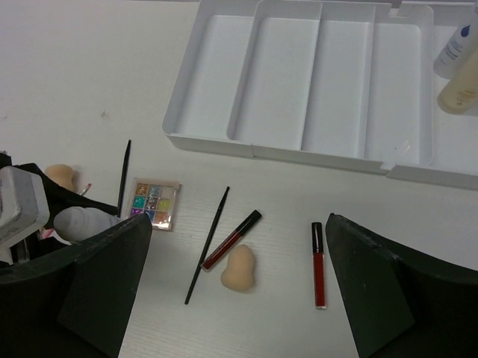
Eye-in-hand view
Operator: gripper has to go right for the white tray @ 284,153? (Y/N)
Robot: Y
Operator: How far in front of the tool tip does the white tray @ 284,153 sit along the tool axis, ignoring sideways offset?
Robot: 201 mm
